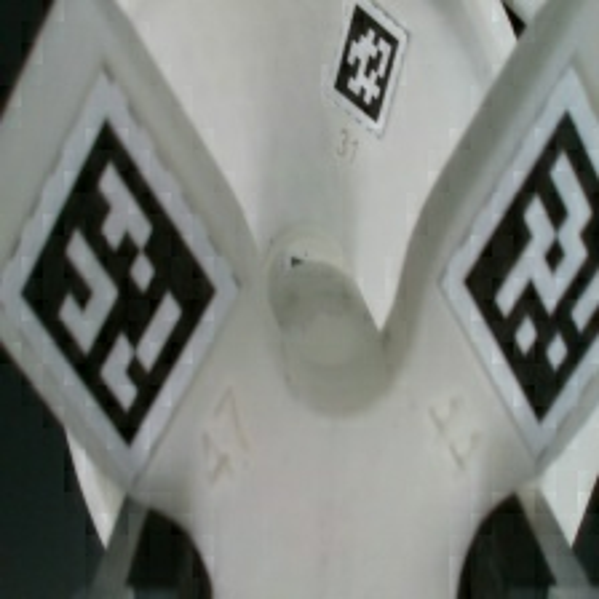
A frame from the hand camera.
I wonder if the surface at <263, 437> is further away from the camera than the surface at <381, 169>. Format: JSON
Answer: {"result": false}
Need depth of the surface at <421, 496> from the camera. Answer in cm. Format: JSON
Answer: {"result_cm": 7.0}
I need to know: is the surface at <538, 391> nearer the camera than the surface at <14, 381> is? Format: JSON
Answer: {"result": true}
